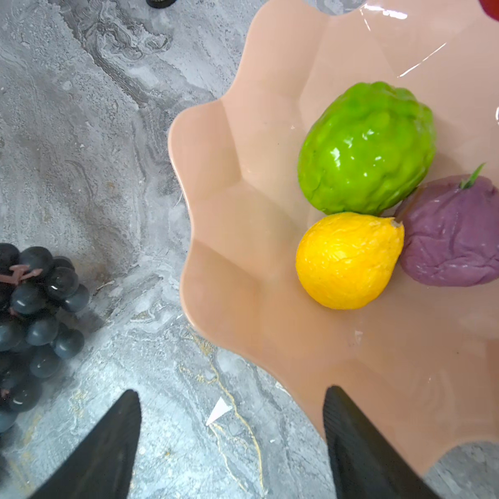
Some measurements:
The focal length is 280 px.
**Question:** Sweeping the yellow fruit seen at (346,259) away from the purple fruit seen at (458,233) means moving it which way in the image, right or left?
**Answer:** left

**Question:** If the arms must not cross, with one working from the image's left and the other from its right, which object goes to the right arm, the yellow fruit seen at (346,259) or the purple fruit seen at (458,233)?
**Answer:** the purple fruit

